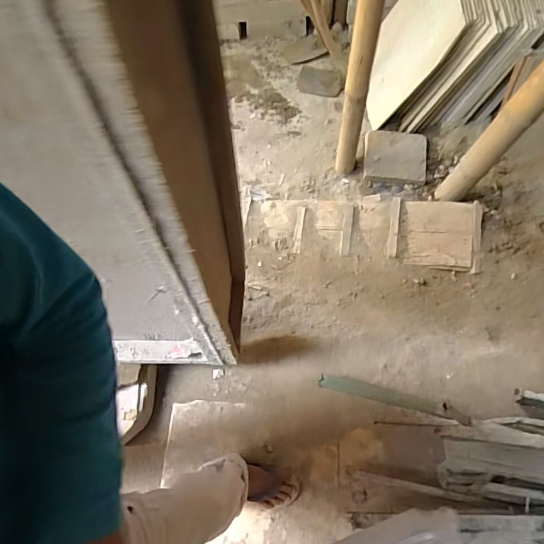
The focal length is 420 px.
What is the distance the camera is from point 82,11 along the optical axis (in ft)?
0.832

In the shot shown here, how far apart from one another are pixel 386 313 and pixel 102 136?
1.374 m

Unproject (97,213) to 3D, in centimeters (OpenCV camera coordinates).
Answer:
(-25.1, -8.5, 60.5)

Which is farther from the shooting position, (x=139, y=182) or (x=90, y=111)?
(x=139, y=182)

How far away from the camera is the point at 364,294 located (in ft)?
5.415

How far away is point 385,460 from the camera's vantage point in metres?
1.273

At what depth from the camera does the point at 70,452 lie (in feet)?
1.204

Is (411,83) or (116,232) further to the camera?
(411,83)

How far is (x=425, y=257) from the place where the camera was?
1660 mm

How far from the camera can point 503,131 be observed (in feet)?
4.731

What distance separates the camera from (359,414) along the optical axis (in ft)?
4.214

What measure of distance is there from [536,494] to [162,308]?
1.064 meters

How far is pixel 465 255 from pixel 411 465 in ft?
2.691

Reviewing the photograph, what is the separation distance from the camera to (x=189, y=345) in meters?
1.195

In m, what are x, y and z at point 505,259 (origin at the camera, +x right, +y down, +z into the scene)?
(0.904, -0.050, 1.631)

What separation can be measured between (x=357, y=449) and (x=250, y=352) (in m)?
0.453

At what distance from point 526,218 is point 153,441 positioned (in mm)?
1726

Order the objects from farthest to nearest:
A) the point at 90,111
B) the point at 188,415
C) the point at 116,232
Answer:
the point at 188,415 > the point at 116,232 > the point at 90,111

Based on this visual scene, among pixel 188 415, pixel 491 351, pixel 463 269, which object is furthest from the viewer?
pixel 463 269

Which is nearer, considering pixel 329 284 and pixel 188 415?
pixel 188 415

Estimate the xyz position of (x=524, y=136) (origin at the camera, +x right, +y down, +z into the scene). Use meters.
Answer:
(1.212, -0.647, 2.018)

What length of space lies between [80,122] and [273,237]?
1533 millimetres

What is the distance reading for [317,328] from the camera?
1.533 meters
